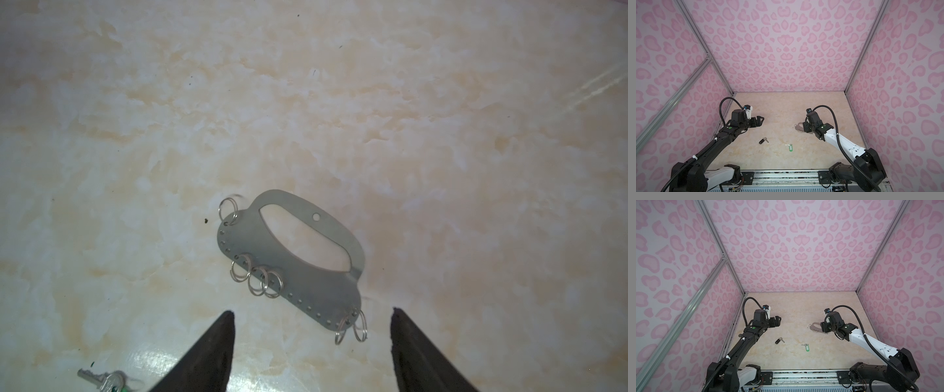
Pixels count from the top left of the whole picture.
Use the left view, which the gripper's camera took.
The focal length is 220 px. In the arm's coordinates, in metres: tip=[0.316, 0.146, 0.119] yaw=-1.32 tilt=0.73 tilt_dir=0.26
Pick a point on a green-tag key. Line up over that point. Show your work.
Green-tag key: pixel (104, 379)
Going straight down, the gripper lands at: (310, 288)
Error right in the picture ≈ -0.174 m
Error up in the picture ≈ -0.067 m
Picture right, in the arm's axes = (cos(yaw), sin(yaw)) = (cos(-1.32), sin(-1.32)) = (0.248, -0.969)
Picture up, in the arm's axes = (-sin(yaw), cos(yaw)) = (0.969, 0.248)
Move = error right * picture right + error up * picture up = -0.174 * (0.248, -0.969) + (-0.067) * (0.969, 0.248) = (-0.108, 0.152) m
New position = tip + move = (0.316, 0.146) + (-0.108, 0.152) = (0.208, 0.298) m
Length of the move = sqrt((-0.108)^2 + 0.152^2) = 0.186 m
Lined up already (within 0.02 m)? 0.186 >= 0.02, so no
